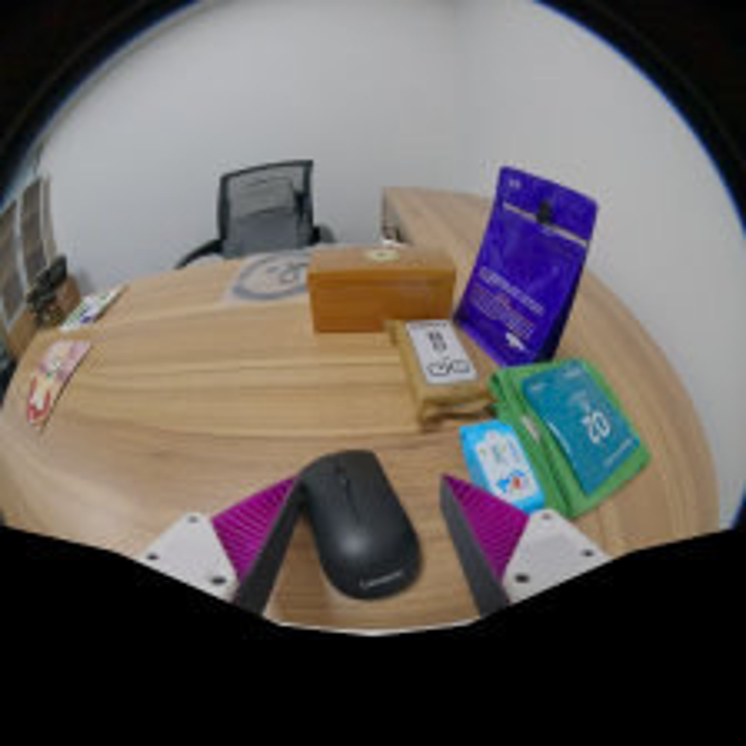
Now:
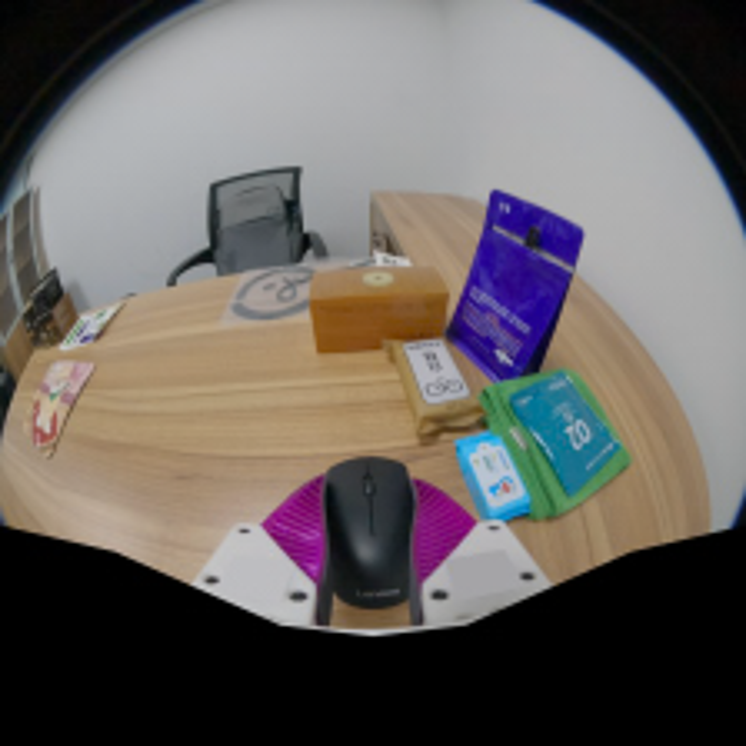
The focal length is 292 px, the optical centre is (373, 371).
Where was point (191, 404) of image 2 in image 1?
[179, 381]
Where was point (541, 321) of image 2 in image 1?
[555, 301]
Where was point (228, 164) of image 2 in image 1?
[239, 158]
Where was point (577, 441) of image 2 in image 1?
[595, 433]
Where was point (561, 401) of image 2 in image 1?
[577, 390]
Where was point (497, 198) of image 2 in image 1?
[507, 174]
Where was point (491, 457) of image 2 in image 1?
[500, 448]
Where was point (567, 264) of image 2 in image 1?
[581, 239]
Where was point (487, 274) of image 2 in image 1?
[497, 253]
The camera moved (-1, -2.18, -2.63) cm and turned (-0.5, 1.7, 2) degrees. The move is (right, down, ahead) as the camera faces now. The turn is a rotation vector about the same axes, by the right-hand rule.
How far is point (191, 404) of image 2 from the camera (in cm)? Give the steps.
Match in image 1: (179, 381)
Lens distortion: too large to triangulate
Depth by eye ≈ 28.5 cm
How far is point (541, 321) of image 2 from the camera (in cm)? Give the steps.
Match in image 1: (555, 301)
Lens distortion: too large to triangulate
Depth by eye ≈ 25.2 cm
